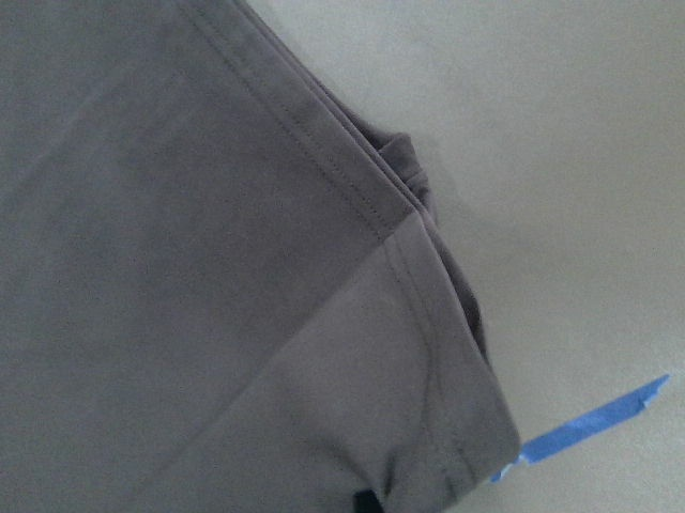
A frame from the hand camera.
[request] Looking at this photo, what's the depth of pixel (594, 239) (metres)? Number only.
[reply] 0.209
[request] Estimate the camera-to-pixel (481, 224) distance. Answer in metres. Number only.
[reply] 0.216
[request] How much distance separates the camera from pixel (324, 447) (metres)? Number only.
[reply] 0.219
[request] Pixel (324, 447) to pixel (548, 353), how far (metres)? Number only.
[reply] 0.106
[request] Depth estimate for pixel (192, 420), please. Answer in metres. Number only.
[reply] 0.238
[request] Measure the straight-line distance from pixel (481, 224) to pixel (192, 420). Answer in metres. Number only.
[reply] 0.164
